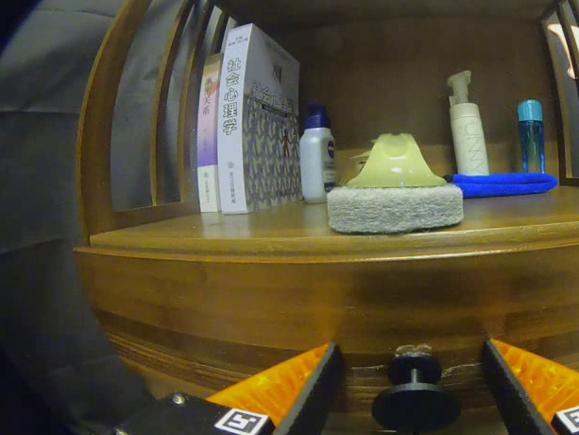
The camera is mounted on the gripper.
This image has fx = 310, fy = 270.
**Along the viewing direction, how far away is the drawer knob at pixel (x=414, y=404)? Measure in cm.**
9.8cm

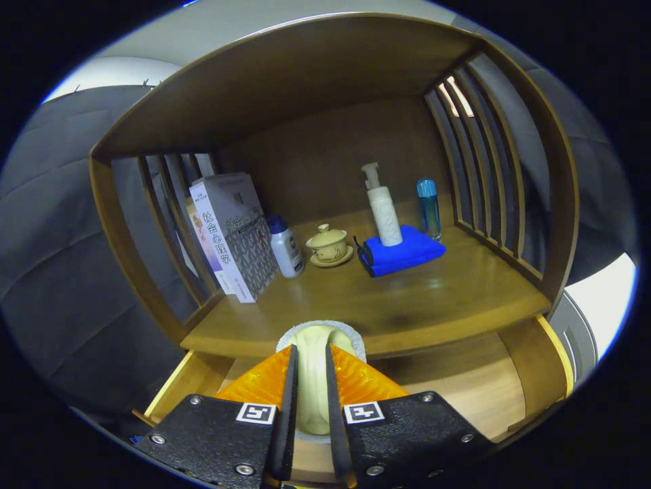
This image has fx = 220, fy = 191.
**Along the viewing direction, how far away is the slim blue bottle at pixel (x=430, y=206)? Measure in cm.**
37.7cm

